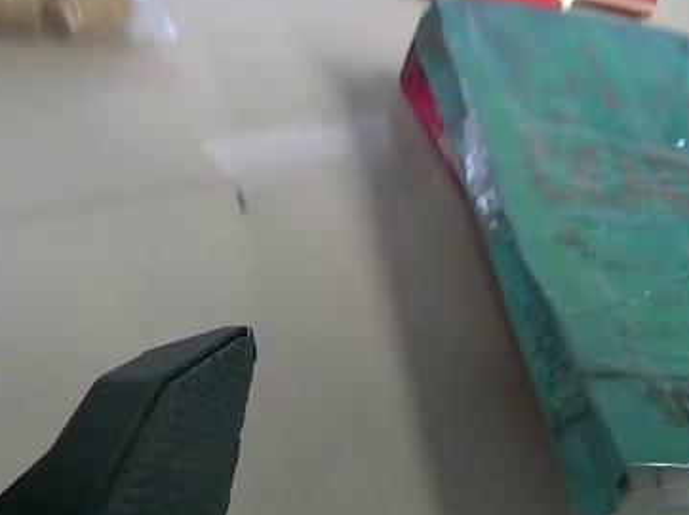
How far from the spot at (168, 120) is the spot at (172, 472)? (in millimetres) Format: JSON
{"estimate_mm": 229}

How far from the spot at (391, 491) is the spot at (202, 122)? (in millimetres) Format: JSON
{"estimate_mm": 166}

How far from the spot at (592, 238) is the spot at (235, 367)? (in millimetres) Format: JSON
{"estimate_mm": 150}

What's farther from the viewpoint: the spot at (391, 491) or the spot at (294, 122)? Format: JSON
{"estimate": "spot at (294, 122)"}

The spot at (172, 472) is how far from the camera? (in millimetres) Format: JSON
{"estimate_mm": 75}

